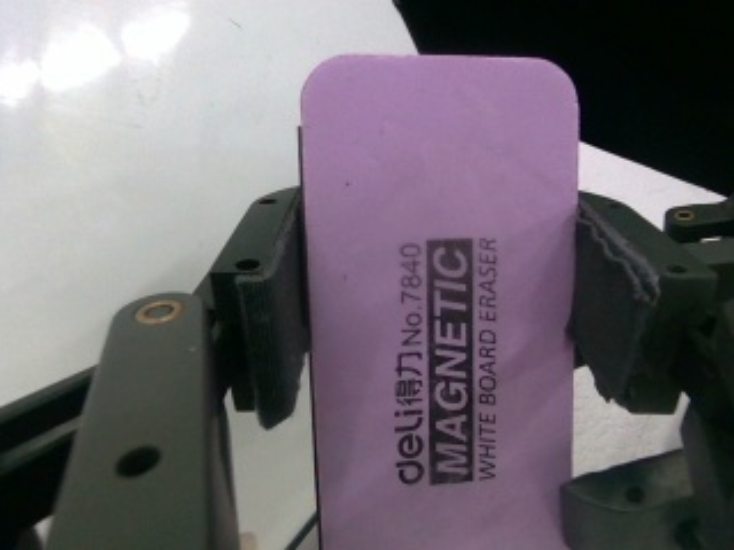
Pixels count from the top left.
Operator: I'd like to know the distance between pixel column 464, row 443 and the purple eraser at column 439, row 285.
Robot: Going straight from pixel column 464, row 443 to the purple eraser at column 439, row 285 covers 3.3 centimetres.
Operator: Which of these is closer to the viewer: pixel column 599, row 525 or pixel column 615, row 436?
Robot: Out of pixel column 599, row 525 and pixel column 615, row 436, closest to the camera is pixel column 599, row 525.
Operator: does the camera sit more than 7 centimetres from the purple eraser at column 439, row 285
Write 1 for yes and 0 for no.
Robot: 1
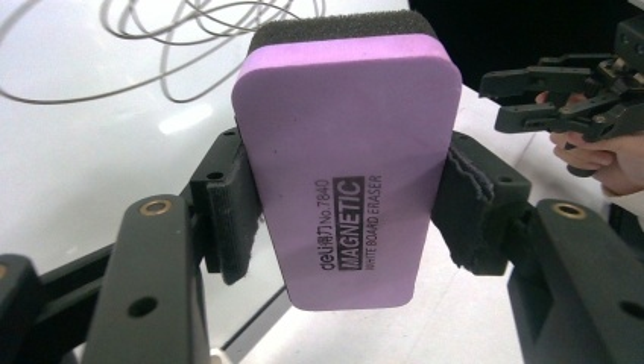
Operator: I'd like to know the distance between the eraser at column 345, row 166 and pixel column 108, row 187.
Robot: Going straight from the eraser at column 345, row 166 to pixel column 108, row 187 covers 10.1 centimetres.
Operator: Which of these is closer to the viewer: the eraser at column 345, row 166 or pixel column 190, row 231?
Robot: Out of the eraser at column 345, row 166 and pixel column 190, row 231, closest to the camera is pixel column 190, row 231.
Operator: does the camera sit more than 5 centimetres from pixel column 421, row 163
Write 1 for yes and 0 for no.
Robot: 1
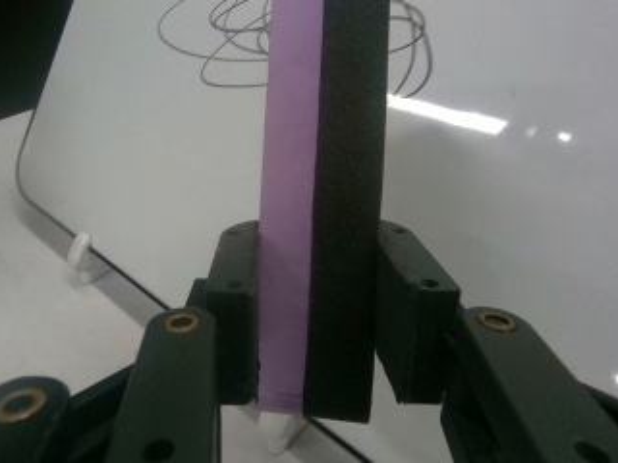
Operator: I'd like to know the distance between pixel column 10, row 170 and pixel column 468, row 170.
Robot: Going straight from pixel column 10, row 170 to pixel column 468, row 170 covers 41.0 centimetres.
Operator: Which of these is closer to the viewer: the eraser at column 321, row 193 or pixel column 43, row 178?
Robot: Out of the eraser at column 321, row 193 and pixel column 43, row 178, closest to the camera is the eraser at column 321, row 193.
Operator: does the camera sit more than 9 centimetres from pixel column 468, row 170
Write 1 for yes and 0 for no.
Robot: 1
